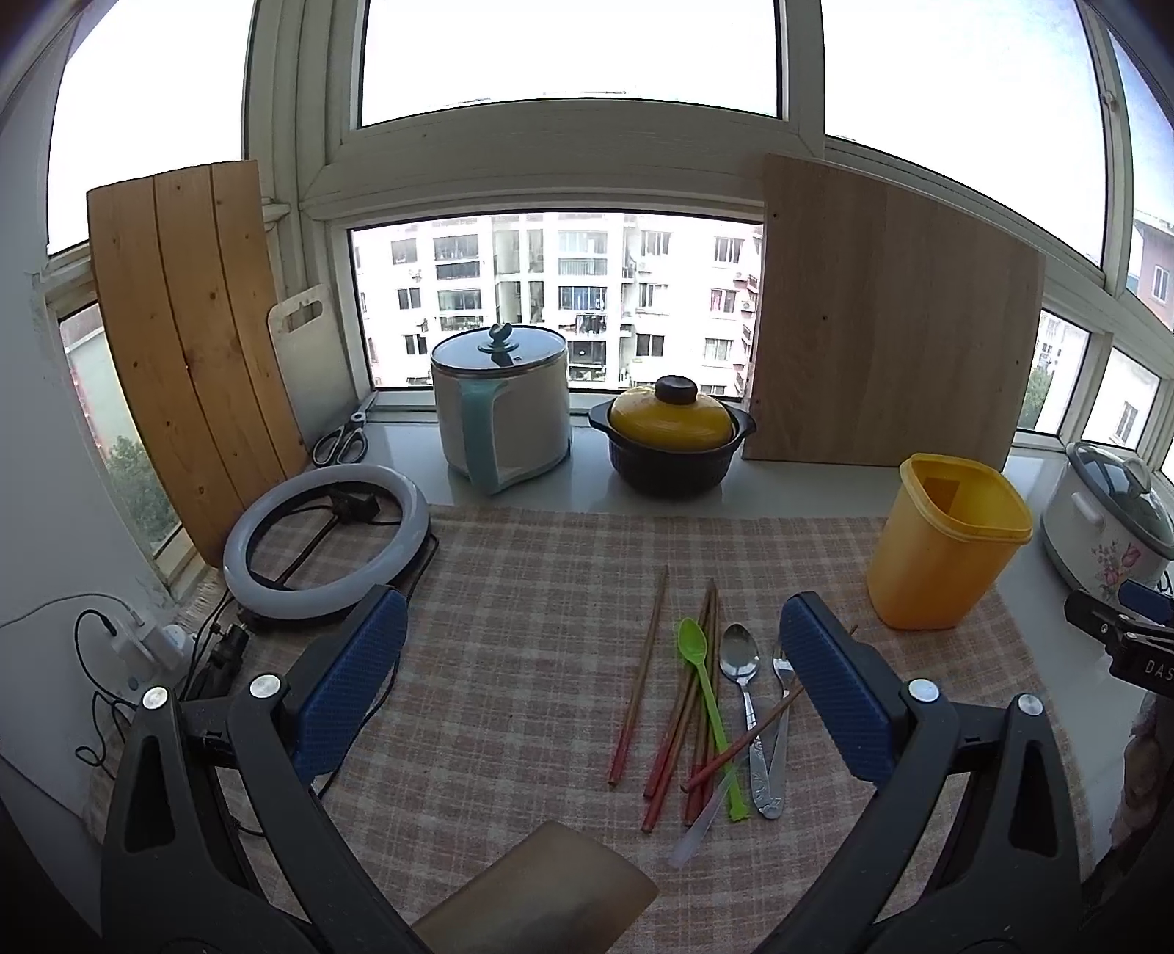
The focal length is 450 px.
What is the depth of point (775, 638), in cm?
35.2
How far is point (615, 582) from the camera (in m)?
0.412
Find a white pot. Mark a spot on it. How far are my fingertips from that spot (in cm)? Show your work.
Where the fingertips would meet: pixel (587, 581), depth: about 13.1 cm
White pot: pixel (503, 412), depth: about 47.0 cm
Ahead = object depth - fingertip depth = 47.0 - 13.1 = 33.9 cm
Right of the fingertips: about -8.9 cm
Down from the fingertips: about -8.9 cm
Total distance = sqrt(ahead^2 + right^2 + down^2) = sqrt(33.9^2 + (-8.9)^2 + (-8.9)^2) = 36.2 cm
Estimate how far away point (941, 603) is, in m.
0.307
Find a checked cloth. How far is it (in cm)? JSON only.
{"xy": [514, 588], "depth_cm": 40.3}
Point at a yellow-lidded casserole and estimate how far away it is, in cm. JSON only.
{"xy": [672, 441], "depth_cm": 47.9}
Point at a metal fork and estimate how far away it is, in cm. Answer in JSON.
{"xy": [781, 737], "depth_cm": 26.9}
